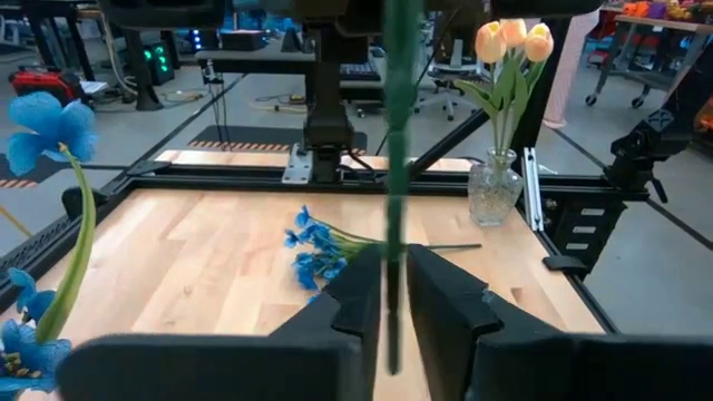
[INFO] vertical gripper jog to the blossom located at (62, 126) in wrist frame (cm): 3.5 up
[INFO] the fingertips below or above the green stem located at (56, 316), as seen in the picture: above
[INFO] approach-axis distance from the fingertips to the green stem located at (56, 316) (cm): 1.0
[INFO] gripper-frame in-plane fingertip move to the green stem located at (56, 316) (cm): 11.9 left and 2.7 down
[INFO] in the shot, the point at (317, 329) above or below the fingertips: below
